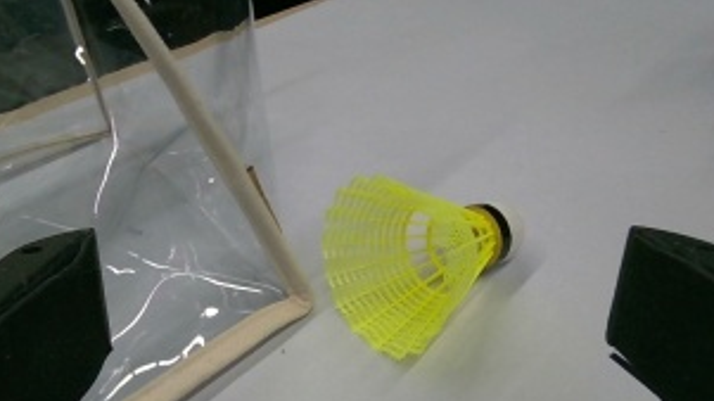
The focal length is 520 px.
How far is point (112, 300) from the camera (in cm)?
22.2
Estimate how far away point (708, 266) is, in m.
0.074
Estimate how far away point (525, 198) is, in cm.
25.3
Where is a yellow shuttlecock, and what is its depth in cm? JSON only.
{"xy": [411, 245], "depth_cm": 22.9}
